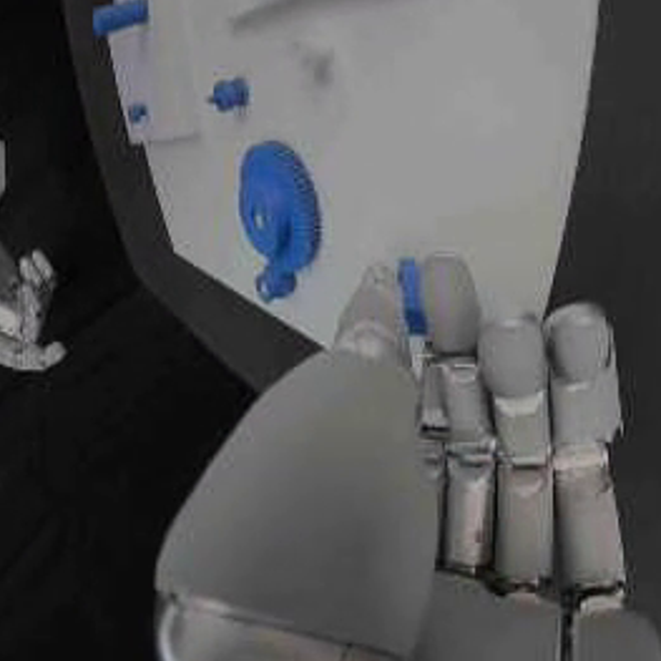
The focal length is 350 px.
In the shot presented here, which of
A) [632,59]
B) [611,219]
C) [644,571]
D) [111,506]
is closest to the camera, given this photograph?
[632,59]

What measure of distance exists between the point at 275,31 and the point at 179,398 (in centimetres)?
84.1

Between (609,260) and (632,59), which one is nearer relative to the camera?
(632,59)

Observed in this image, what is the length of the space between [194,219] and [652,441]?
358mm

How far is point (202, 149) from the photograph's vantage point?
0.242 metres

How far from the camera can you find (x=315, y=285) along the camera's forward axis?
21.5 cm

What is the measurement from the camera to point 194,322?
501mm

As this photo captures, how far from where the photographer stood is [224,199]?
0.251 meters

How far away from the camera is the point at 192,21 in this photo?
0.183 meters

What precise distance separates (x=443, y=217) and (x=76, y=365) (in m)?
1.301

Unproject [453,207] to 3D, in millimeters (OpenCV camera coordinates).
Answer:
(48, -40, 127)

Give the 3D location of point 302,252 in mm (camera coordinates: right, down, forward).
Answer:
(-16, -35, 190)

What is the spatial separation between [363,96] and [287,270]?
0.098 meters

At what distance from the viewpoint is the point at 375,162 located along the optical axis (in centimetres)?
14.4

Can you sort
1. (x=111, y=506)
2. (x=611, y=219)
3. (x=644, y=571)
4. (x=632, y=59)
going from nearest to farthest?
(x=632, y=59)
(x=611, y=219)
(x=644, y=571)
(x=111, y=506)

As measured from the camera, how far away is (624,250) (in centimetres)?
9.0

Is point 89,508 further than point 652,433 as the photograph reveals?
Yes

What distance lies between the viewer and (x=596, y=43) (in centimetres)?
7.1

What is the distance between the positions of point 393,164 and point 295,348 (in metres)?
0.182

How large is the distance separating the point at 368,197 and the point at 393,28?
0.062 meters

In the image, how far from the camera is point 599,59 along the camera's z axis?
0.239ft

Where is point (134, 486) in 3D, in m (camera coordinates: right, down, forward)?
(-0.454, 0.270, 0.686)

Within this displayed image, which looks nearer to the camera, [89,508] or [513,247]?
[513,247]
